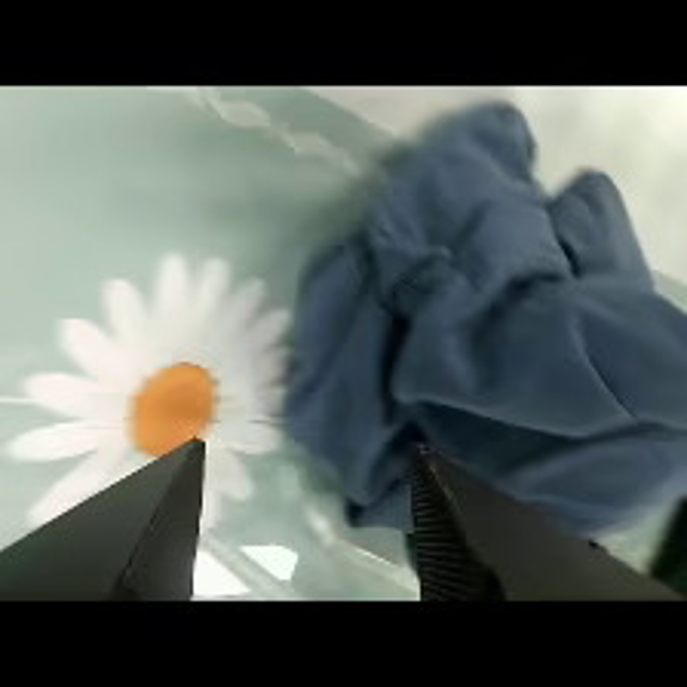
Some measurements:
pixel (203, 240) z distance from camera (mm) = 276
pixel (231, 323) z distance from camera (mm) = 295
pixel (145, 121) z distance from camera (mm) = 251
pixel (265, 308) z distance from camera (mm) = 303
